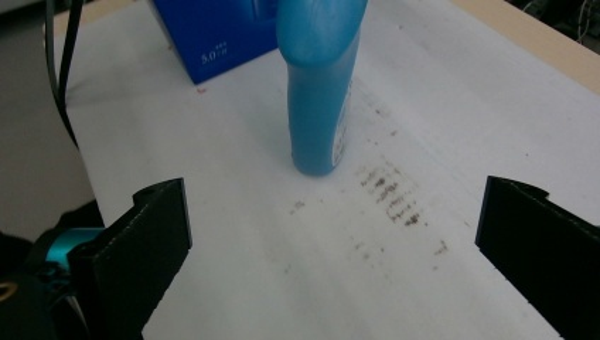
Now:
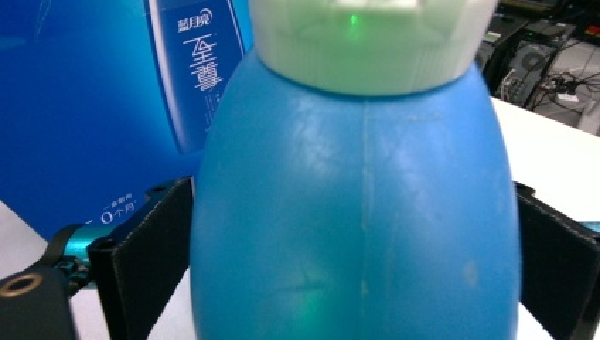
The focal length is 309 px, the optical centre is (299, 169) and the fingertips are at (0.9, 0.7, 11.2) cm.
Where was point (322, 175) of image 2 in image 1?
[310, 3]
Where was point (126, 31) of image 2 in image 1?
out of view
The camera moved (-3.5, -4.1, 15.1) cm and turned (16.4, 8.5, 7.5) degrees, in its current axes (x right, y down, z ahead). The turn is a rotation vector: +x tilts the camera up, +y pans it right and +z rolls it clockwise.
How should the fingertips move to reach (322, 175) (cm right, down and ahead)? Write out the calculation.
Match in image 1: (310, 3)
Lens distortion: small
Without the rotation = (310, 3) rotated by (-16.4, -8.5, -7.5) degrees = (251, 106)
Disparity in x = 251 - 322 = -71 px
Pixels from centre = 251 - 299 = -48 px
Depth = (focal length × move right - pixels from centre × move ahead) / disparity = (309 × (-3.5) - (-48) × 15.1) / (-71) = (-1081.5 - (-724.8)) / (-71) = -356.7 / (-71) = 5.0 cm
Right of the camera = (x - centre x) × depth / focal length = (322 - 299) × 5.0 / 309 = 0.4 cm
Down from the camera = (y - centre y) × depth / focal length = (175 - 169) × 5.0 / 309 = 0.1 cm
Offset = (right, down, depth) - fingertips = (0.4, 0.1, 5.0) - (0.9, 0.7, 11.2) = (-0.5, -0.6, -6.2) cm
Between the fingers? no
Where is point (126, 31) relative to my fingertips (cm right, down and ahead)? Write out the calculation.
Match in image 1: out of view, so can't triangulate
Estimated depth ≈ 15.2 cm
Right of the camera = (x - centre x) × depth / focal length = (126 - 299) × 15.2 / 309 = -8.5 cm
Down from the camera = (y - centre y) × depth / focal length = (31 - 169) × 15.2 / 309 = -6.8 cm
Offset = (right, down, depth) - fingertips = (-8.5, -6.8, 15.2) - (0.9, 0.7, 11.2) = (-9.4, -7.5, 4.0) cm
Between the fingers? no
